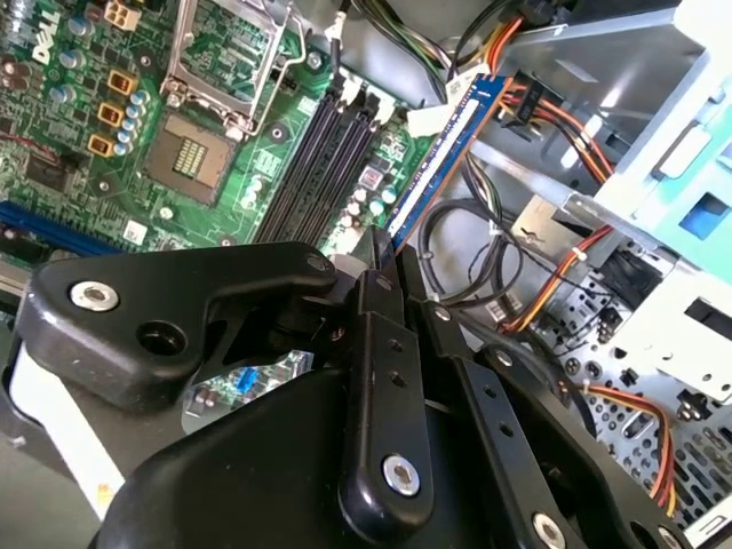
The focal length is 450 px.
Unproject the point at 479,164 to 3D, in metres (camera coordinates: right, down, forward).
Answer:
(0.063, -0.060, 0.247)

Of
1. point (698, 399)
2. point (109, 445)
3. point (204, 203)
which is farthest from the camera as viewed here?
point (204, 203)

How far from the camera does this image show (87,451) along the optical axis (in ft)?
0.203

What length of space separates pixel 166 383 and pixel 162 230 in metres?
0.233

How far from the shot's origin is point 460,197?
287 mm

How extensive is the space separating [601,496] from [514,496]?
0.026 meters

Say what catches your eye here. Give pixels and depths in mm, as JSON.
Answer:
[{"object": "ram", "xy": [452, 150], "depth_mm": 162}]

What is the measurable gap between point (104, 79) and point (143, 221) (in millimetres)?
79

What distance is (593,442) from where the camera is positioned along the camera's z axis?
9.5 cm

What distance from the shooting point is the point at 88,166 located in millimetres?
255

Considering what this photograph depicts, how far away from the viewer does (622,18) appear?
135mm

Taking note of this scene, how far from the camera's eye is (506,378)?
10.7 cm

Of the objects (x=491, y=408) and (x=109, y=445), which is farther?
(x=491, y=408)

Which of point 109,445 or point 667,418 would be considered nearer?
point 109,445

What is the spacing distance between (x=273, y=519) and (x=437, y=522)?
0.025 m

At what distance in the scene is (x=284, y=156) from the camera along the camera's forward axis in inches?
10.24

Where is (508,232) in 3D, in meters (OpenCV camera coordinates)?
(0.075, -0.021, 0.236)

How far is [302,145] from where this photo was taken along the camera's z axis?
252 mm
